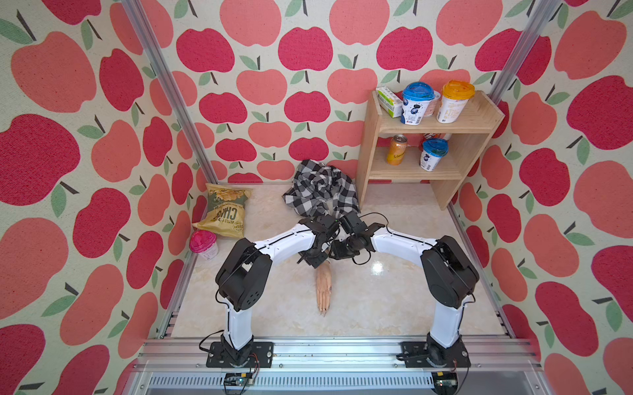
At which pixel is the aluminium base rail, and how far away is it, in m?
(304, 362), 0.761 m
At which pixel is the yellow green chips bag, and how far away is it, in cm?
(226, 205), 104.1 cm
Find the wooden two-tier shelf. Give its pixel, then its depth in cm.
(476, 120), 82.9 cm
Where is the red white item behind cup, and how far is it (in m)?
(446, 136), 1.065 m
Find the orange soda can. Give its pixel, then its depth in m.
(397, 145), 0.933 m
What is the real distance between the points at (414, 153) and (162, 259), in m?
1.086
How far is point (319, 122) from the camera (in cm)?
102.6
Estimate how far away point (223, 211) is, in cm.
103.9
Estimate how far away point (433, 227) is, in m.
1.074
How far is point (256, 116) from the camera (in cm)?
99.4
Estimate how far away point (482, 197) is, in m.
0.991
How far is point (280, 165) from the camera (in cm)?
118.4
